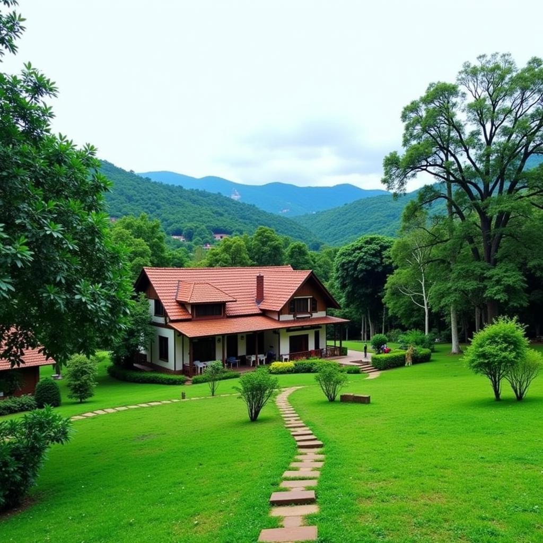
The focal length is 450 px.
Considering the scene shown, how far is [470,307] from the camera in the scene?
109ft

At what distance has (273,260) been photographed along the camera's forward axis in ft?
193

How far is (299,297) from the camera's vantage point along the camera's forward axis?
1229 inches

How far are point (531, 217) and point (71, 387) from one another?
27330 mm

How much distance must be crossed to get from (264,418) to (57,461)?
17.8ft

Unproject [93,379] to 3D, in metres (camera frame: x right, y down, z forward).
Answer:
(-8.15, 4.97, 20.55)

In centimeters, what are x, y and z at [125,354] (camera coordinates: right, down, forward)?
(-880, 501, 2711)

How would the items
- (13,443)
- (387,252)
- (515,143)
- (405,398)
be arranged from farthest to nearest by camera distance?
(387,252)
(515,143)
(405,398)
(13,443)

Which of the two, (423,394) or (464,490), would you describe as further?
(423,394)

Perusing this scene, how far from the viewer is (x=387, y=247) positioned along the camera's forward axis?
44094 mm

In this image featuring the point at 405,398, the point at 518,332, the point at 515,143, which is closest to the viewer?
the point at 518,332

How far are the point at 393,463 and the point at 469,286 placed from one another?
20.6 m

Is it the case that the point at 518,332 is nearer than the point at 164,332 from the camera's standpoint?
Yes

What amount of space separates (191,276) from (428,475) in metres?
25.4

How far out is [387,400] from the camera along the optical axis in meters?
14.8

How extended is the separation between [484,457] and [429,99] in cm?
2420

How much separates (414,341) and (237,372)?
524 inches

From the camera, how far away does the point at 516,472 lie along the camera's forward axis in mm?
7023

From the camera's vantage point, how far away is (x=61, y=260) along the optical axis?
7848mm

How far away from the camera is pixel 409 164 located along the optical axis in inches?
1065

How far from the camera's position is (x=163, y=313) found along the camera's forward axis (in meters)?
28.2

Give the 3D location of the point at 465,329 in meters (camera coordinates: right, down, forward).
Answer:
(16.11, 4.81, 37.19)

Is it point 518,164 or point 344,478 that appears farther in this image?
point 518,164
